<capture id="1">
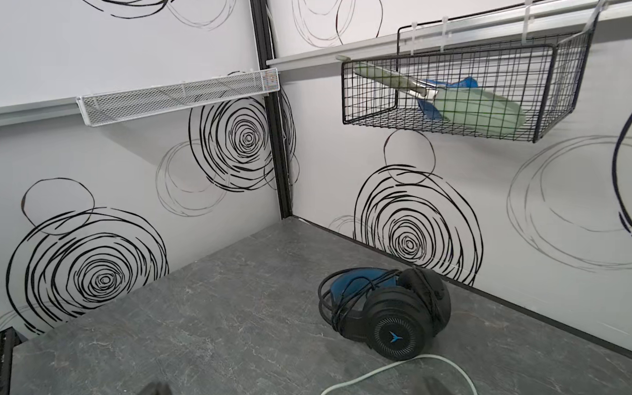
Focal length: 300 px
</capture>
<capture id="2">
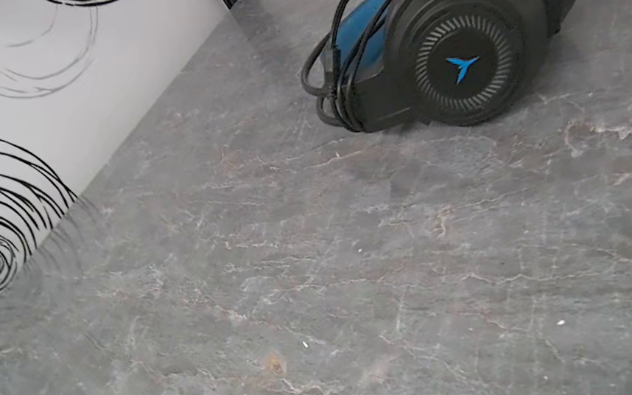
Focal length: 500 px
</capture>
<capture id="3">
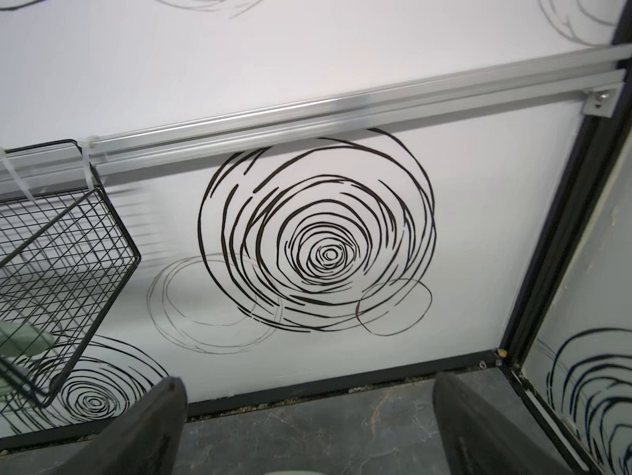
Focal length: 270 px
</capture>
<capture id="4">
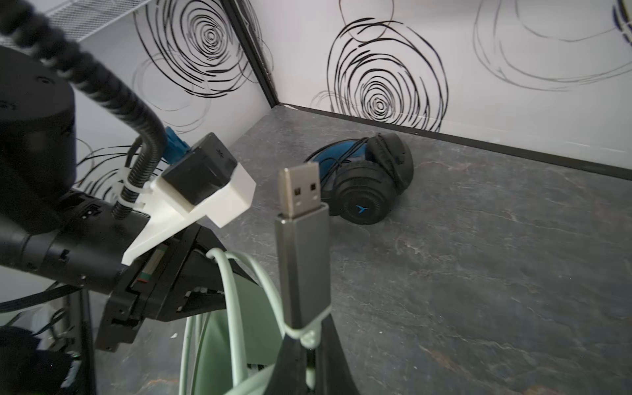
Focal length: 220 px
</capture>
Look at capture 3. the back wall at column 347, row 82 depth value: 26.2 cm
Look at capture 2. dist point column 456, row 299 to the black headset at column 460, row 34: 14.7 cm
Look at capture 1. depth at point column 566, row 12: 41.5 cm
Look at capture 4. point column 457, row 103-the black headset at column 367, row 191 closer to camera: The black headset at column 367, row 191
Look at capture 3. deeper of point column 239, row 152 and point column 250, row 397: Point column 250, row 397
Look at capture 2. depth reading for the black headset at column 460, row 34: 30.8 cm
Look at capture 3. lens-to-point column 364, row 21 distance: 23.9 cm
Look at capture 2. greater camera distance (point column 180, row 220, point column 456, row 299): Point column 180, row 220
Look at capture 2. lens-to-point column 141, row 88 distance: 79.0 cm
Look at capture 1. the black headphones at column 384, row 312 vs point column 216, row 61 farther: Point column 216, row 61
